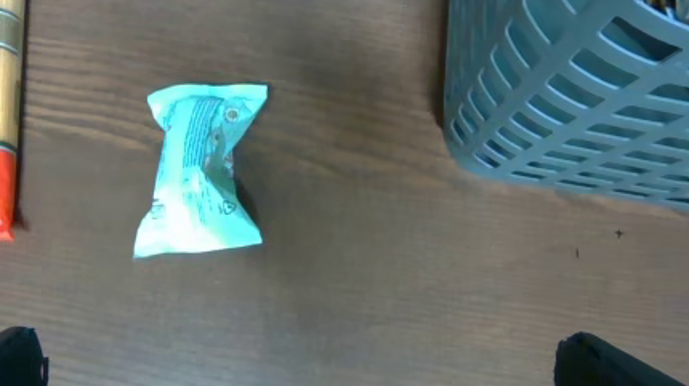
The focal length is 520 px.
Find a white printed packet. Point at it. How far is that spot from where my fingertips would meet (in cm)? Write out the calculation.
Where the fingertips would meet: pixel (296, 359), depth ≈ 9.5 cm
White printed packet: pixel (196, 221), depth ≈ 32.4 cm
Forward = object depth - fingertip depth = 32.4 - 9.5 = 22.9 cm
Right of the fingertips ≈ -6.5 cm
Down from the fingertips ≈ -0.5 cm
Distance = √(forward² + right² + down²) = √(22.9² + (-6.5)² + (-0.5)²) = 23.8 cm
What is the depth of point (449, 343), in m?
0.350
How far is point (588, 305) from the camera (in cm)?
36.6
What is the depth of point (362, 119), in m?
0.398
